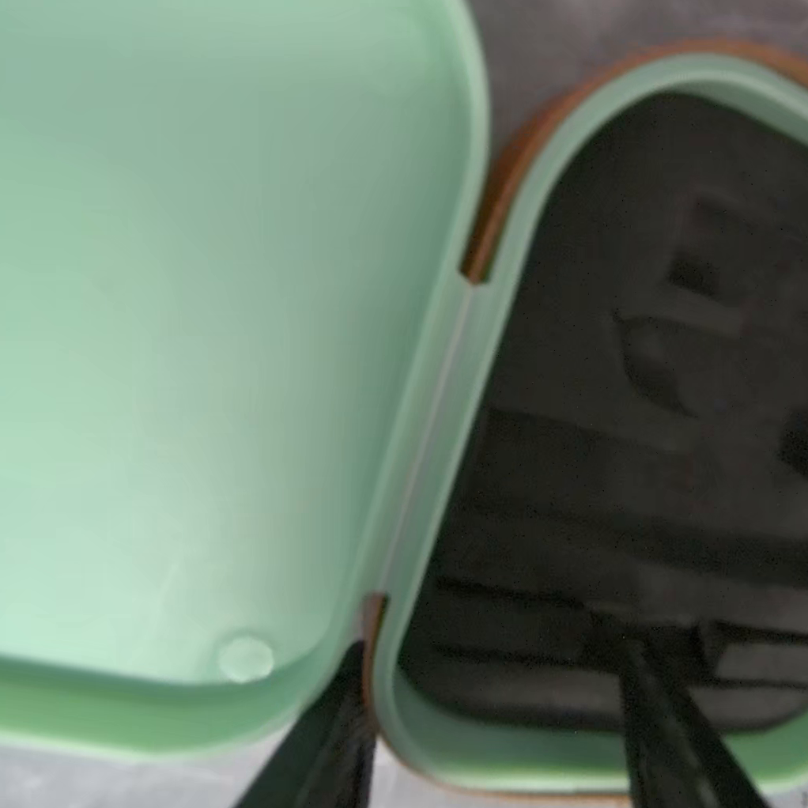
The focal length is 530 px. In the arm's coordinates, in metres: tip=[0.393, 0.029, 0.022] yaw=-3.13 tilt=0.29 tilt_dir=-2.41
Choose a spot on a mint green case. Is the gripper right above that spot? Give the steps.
Mint green case: at (31, 276)
Spot straight below the gripper: (471, 678)
Error right in the picture ≈ -0.059 m
Error up in the picture ≈ 0.067 m
Picture right, in the arm's axes = (cos(yaw), sin(yaw)) = (cos(-3.13), sin(-3.13)) = (-1.000, -0.012)
Picture up, in the arm's axes = (-sin(yaw), cos(yaw)) = (0.012, -1.000)
Move = error right × picture right + error up × picture up = -0.059 × (-1.000, -0.012) + 0.067 × (0.012, -1.000) = (0.060, -0.066) m
Goal = tip + move = (0.393, 0.029) + (0.060, -0.066) = (0.453, -0.037) m
Distance to move = √(0.060² + (-0.066)²) = 0.089 m
Lined up (within 0.02 m)? 0.089 ≥ 0.02, so no
